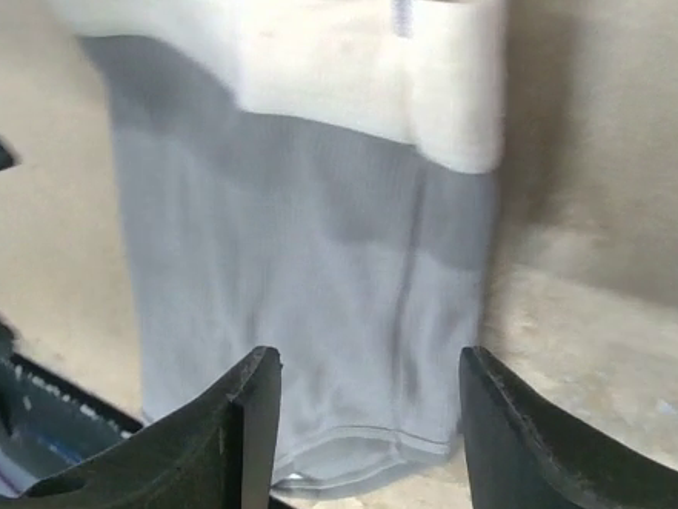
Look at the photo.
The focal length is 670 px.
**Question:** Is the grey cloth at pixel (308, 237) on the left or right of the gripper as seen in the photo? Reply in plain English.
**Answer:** In the photo, the grey cloth at pixel (308, 237) is found to the left of the gripper.

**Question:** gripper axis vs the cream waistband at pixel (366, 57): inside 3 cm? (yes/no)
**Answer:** No.

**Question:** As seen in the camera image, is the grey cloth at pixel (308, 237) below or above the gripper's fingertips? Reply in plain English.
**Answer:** In the camera image, the grey cloth at pixel (308, 237) is above the gripper's fingertips.

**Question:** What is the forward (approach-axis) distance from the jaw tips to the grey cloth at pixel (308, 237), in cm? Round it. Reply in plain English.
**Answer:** The approach-axis offset between the TCP and the grey cloth at pixel (308, 237) is 6 cm.

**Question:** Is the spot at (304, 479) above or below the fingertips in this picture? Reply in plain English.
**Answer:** The spot at (304, 479) appears below the fingertips in the picture.

